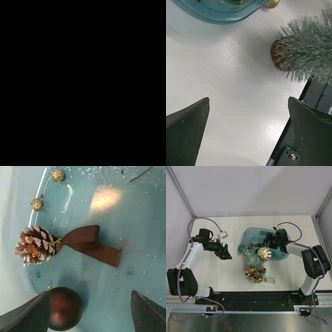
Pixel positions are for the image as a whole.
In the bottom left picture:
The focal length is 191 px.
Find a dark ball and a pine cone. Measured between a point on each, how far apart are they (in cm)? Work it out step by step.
Dark ball: at (63, 308), depth: about 19.1 cm
Pine cone: at (36, 245), depth: about 20.7 cm
Gap in the image plane: about 7.3 cm
Depth gap = 20.7 - 19.1 = 1.6 cm
Straight-line distance = sqrt(gap in the image plane^2 + depth gap^2) = sqrt(7.3^2 + 1.6^2) = 7.5 cm
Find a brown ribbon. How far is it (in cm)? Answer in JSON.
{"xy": [92, 243], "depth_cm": 19.1}
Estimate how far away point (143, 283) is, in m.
0.18
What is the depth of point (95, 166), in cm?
19.3
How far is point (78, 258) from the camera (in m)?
0.22
